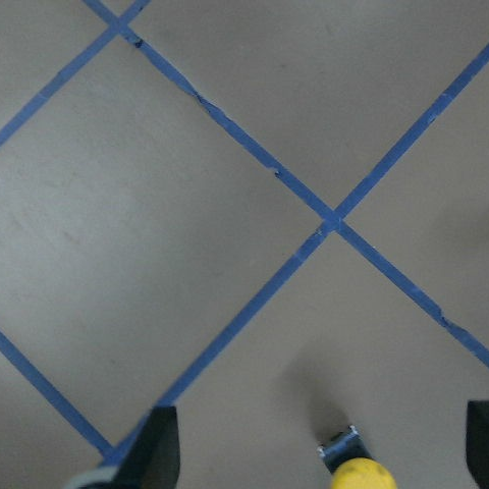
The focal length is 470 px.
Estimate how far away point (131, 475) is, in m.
0.109
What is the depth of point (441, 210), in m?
0.367
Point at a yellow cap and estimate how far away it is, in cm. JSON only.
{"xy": [358, 473], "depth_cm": 31.1}
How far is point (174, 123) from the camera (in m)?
0.380
